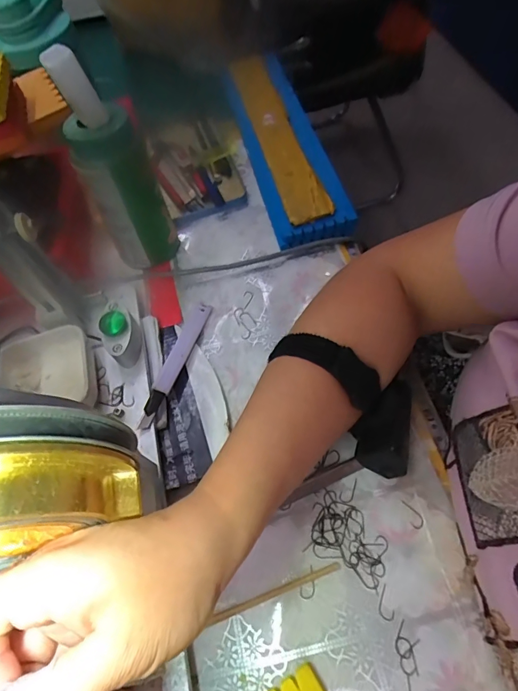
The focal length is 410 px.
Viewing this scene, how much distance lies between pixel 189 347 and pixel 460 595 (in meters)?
0.272

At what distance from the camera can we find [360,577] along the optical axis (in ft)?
0.935

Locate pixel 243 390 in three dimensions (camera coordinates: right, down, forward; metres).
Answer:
(-0.014, 0.039, 0.363)

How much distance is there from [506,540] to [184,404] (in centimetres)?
24.4

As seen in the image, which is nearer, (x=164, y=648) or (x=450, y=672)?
(x=164, y=648)

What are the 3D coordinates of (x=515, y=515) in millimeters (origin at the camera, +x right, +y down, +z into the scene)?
(145, 96, 239)

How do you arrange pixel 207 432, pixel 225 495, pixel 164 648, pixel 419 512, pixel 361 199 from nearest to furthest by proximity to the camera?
pixel 164 648, pixel 225 495, pixel 419 512, pixel 207 432, pixel 361 199

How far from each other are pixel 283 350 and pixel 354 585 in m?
0.165

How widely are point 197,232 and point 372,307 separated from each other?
0.251 metres

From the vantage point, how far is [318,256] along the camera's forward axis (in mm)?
422

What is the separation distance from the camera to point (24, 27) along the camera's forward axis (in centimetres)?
40.0

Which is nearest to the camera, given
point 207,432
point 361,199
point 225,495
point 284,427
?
point 225,495

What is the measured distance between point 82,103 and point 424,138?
0.947 metres

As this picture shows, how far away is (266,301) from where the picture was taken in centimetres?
40.3

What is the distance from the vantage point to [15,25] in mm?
393

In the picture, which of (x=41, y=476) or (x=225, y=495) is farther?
(x=225, y=495)

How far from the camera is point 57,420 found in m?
0.171

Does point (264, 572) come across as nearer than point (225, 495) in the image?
No

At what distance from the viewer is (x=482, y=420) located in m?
0.266

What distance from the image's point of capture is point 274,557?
292 millimetres

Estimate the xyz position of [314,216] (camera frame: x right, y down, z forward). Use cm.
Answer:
(5.5, -12.8, 40.7)

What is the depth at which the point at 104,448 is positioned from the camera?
0.596ft

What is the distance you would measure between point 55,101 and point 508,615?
0.492 m
